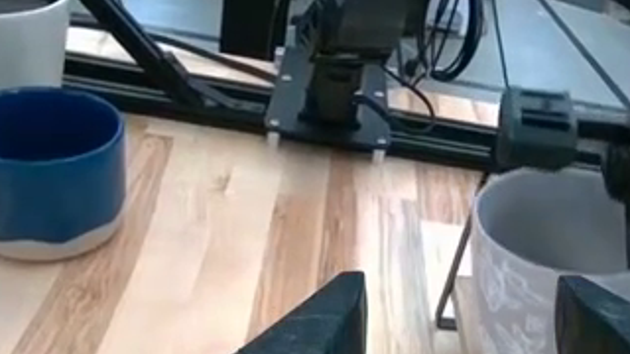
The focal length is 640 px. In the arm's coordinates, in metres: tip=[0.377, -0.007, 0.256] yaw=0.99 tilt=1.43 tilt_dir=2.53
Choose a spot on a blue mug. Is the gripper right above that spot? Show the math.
Blue mug: pixel (44, 168)
Spot straight below the gripper: below the picture
Error right in the picture: about -0.221 m
Error up in the picture: about 0.291 m
Picture right, in the arm's axes = (cos(yaw), sin(yaw)) = (cos(0.99), sin(0.99)) = (0.549, 0.836)
Picture up, in the arm's axes = (-sin(yaw), cos(yaw)) = (-0.836, 0.549)
Move = error right * picture right + error up * picture up = -0.221 * (0.549, 0.836) + 0.291 * (-0.836, 0.549) = (-0.365, -0.025) m
Target = tip + move = (0.377, -0.007) + (-0.365, -0.025) = (0.012, -0.032) m
Length of the move = sqrt((-0.365)^2 + (-0.025)^2) = 0.366 m
Lined up (within 0.02 m)? 0.366 >= 0.02, so no
